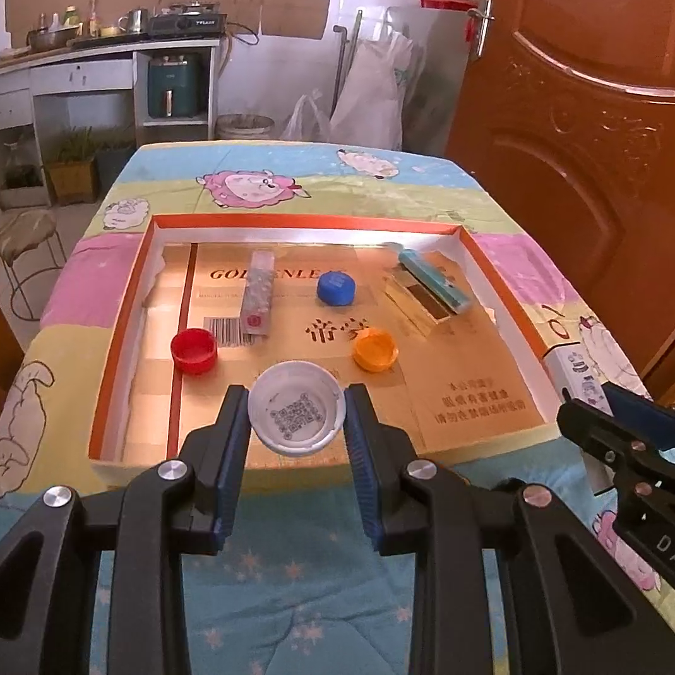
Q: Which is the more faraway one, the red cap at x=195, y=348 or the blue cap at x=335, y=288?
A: blue cap
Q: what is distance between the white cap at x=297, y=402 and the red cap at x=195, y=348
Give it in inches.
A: 5.7
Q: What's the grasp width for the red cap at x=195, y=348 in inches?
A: 1.2
